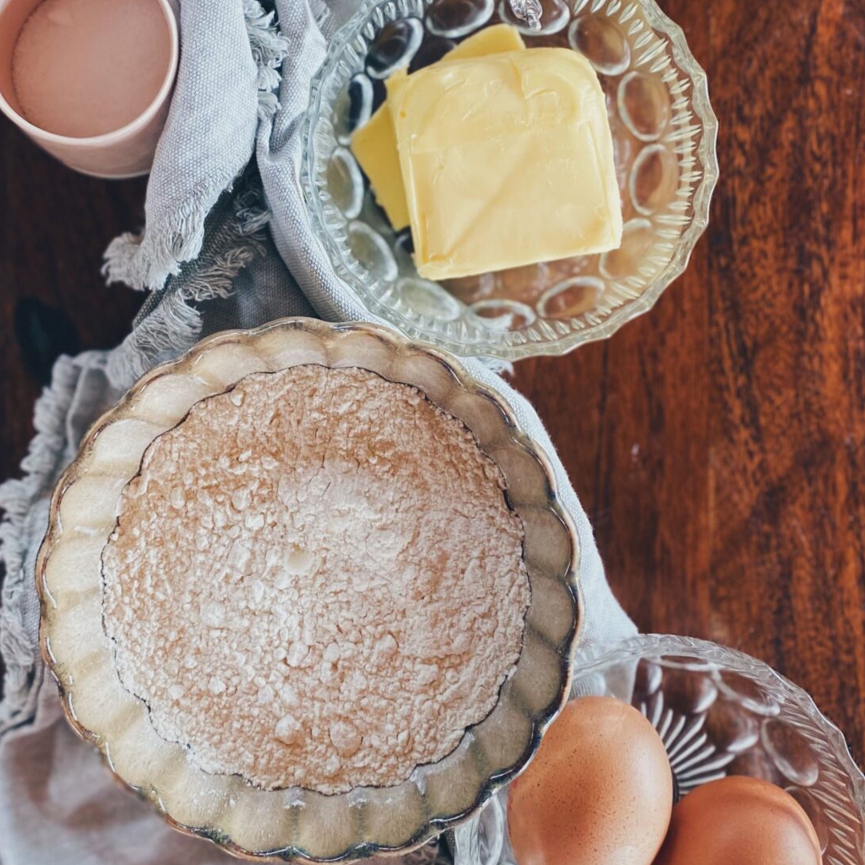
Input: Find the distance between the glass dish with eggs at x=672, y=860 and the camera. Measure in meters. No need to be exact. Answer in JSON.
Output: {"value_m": 0.42}
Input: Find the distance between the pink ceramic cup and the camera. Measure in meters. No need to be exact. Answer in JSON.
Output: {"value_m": 0.44}
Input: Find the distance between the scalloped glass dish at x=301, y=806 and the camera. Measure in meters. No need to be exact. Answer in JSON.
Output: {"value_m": 0.40}
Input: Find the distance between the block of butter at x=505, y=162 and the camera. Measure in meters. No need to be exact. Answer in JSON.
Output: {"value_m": 0.42}
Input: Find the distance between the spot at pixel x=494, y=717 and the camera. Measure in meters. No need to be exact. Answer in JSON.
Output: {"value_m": 0.40}
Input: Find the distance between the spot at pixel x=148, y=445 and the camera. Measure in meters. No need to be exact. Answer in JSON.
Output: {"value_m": 0.40}
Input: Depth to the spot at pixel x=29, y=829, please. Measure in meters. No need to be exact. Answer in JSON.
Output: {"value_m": 0.48}
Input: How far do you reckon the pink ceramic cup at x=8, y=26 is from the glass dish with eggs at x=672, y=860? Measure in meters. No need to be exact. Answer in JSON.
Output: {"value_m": 0.31}
